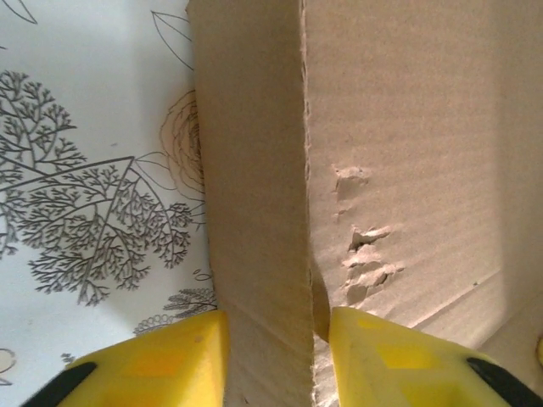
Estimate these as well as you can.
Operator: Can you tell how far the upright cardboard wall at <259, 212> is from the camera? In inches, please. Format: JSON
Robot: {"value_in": 3.8}
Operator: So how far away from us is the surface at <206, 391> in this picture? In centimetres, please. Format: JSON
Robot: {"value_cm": 7.2}
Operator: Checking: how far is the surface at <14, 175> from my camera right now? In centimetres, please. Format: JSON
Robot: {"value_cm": 8.8}
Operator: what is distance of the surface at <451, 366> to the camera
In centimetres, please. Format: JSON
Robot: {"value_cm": 6.1}
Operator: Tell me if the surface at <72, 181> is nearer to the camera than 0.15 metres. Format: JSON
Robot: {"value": true}
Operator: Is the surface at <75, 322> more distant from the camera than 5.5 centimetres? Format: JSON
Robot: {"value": true}
